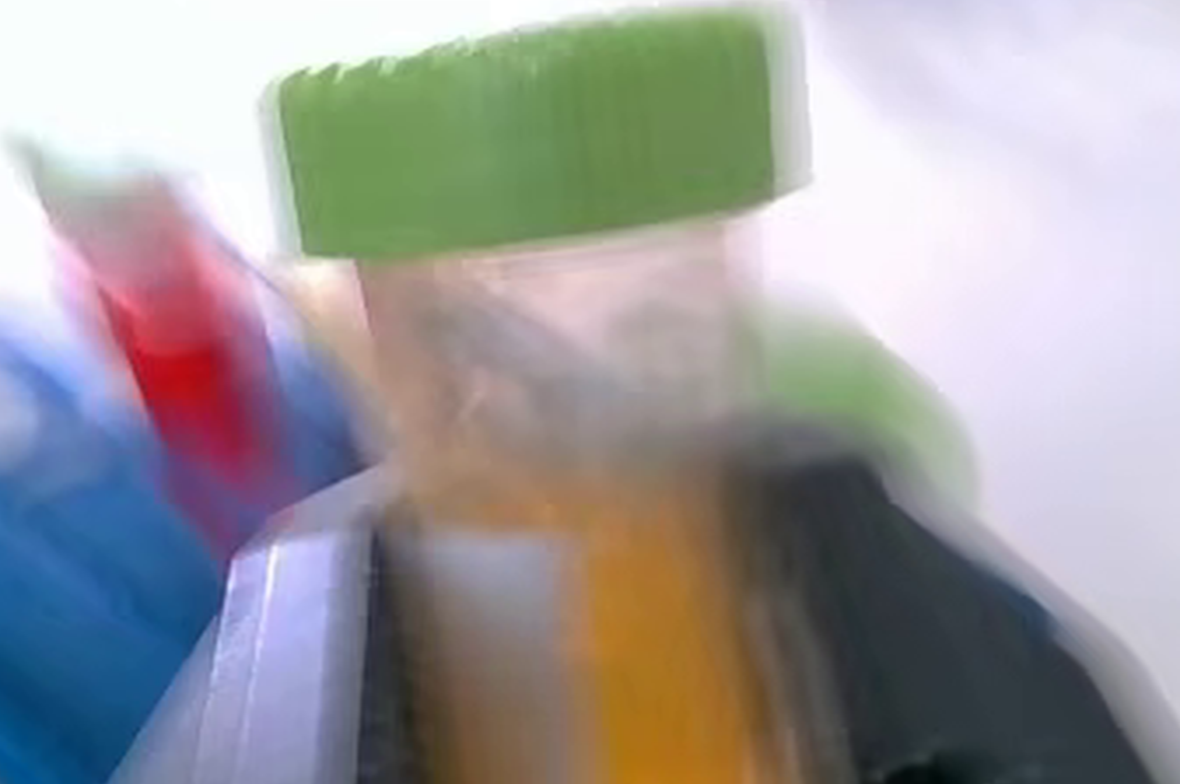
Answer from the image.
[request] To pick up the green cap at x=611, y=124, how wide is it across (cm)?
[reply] 1 cm
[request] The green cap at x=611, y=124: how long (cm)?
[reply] 3 cm
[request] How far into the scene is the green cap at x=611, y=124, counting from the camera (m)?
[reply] 0.08 m
